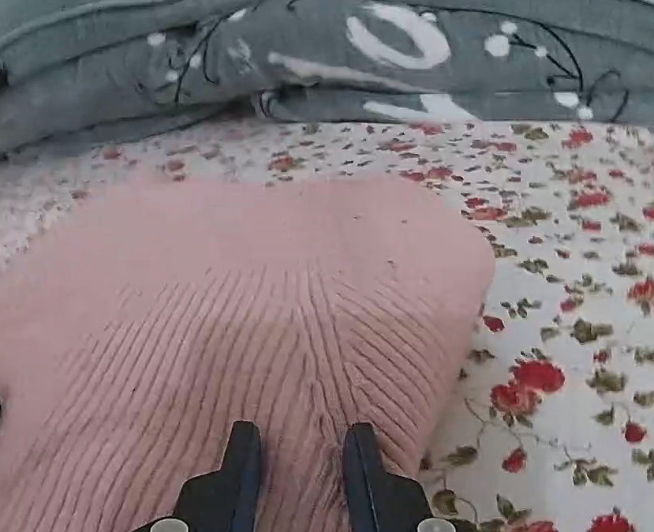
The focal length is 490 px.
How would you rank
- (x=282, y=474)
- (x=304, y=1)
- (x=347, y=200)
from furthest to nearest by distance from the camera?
(x=304, y=1) > (x=347, y=200) > (x=282, y=474)

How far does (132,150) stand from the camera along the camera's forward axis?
20.54 inches

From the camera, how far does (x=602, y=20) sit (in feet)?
1.129

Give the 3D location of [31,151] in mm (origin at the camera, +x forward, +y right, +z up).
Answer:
(598, -420, 176)

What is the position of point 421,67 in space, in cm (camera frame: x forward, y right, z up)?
(41.4, 8.7, 18.2)

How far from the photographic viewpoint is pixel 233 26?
44.7 cm

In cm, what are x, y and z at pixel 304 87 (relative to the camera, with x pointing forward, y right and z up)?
(47.5, -2.1, 18.3)

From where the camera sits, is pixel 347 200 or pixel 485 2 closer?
pixel 347 200

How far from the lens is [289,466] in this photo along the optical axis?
0.350 ft

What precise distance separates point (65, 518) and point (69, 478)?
1.2 cm

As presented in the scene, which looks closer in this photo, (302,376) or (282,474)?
(282,474)

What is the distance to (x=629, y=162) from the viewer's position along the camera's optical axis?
324mm

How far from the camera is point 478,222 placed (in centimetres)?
28.1

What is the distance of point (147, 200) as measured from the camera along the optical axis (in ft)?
0.781

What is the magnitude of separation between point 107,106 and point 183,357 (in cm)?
49.0

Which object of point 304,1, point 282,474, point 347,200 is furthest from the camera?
point 304,1

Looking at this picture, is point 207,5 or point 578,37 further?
point 207,5

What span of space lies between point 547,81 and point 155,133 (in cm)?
43.5

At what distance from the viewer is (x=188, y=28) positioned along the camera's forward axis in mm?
482

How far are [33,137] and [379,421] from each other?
651mm

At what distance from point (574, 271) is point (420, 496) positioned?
0.179 metres

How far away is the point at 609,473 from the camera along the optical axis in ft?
0.402

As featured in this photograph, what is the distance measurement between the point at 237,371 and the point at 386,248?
0.073 metres
